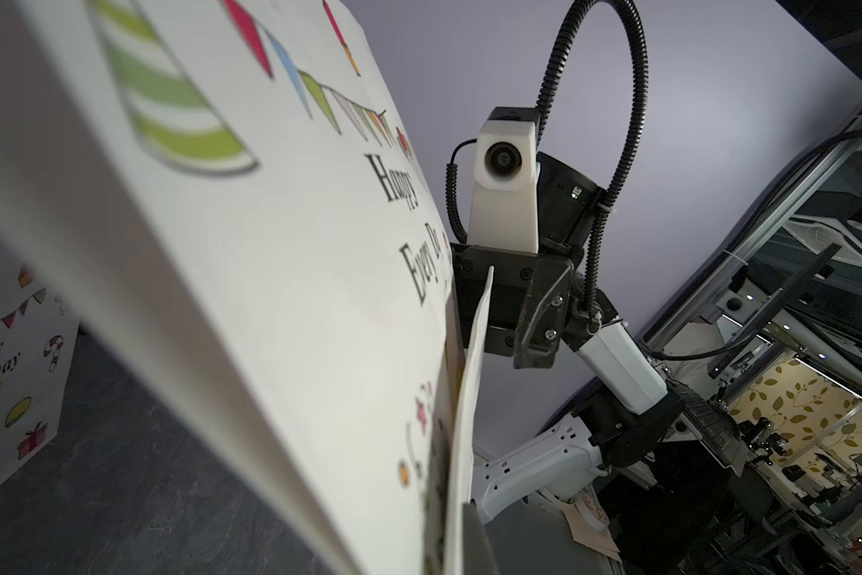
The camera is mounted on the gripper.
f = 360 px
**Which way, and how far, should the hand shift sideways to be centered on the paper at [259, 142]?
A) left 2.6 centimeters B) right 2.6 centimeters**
A) left 2.6 centimeters

